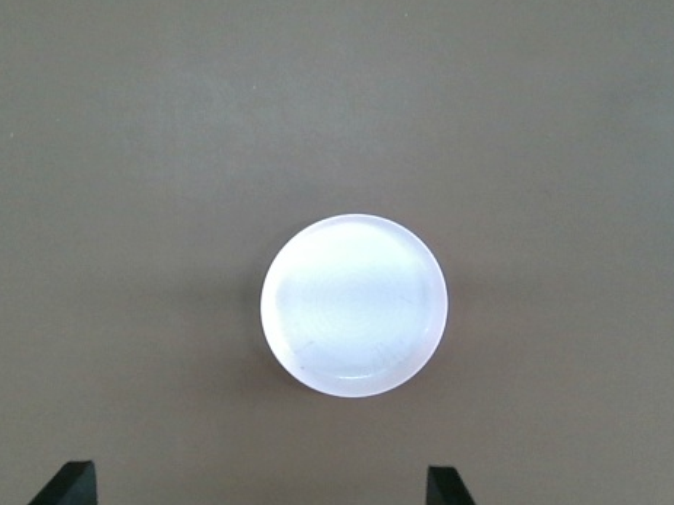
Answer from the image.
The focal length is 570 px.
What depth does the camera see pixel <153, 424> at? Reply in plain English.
It's about 57.2 cm away.

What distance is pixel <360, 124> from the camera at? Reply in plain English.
I'd say 55.7 cm.

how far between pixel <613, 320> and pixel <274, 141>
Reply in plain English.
Close to 39.2 cm.

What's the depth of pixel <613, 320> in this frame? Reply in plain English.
About 59.5 cm.

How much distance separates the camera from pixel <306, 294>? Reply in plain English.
About 56.7 cm.

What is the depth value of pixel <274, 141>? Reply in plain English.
Maybe 55.2 cm.

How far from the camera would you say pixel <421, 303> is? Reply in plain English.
Estimated at 57.5 cm.

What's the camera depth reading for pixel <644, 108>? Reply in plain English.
Around 57.5 cm.

